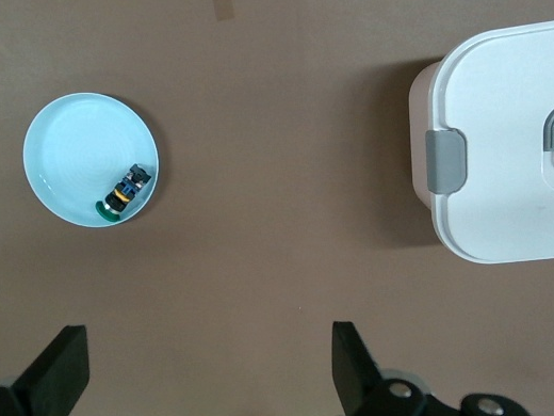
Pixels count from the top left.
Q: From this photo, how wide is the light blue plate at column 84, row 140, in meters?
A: 0.185 m
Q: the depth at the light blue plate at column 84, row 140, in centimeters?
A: 56.4 cm
